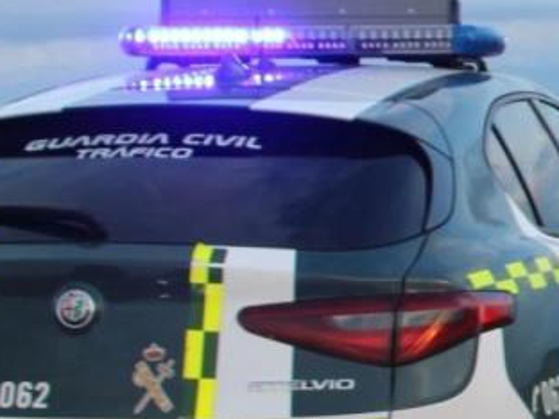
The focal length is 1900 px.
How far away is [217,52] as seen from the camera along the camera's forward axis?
19.7 feet

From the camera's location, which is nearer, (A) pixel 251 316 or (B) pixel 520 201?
(A) pixel 251 316

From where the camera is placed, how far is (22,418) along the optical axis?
4307 mm

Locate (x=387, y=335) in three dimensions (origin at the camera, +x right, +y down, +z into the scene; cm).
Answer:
(24, 28, 424)

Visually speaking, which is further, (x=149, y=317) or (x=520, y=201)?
(x=520, y=201)

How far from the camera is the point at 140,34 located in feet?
20.4

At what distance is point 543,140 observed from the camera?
5.97 m

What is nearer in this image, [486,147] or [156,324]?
[156,324]

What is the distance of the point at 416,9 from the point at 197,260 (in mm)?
3991

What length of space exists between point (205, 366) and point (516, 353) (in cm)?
74

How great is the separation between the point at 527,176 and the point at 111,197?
1436 mm

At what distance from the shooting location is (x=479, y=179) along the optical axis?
16.1 ft

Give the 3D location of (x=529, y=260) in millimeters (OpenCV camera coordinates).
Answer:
(636, 130, 4808)

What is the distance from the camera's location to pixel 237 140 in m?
4.68

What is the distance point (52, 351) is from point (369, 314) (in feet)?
2.39

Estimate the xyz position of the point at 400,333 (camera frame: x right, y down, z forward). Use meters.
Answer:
(0.27, 0.28, 4.24)

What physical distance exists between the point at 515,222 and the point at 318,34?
1.48 meters

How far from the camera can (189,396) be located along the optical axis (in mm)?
4242

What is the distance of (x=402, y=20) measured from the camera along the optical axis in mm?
7856

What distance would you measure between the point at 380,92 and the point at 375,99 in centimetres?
14

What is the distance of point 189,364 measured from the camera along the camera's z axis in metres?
4.26
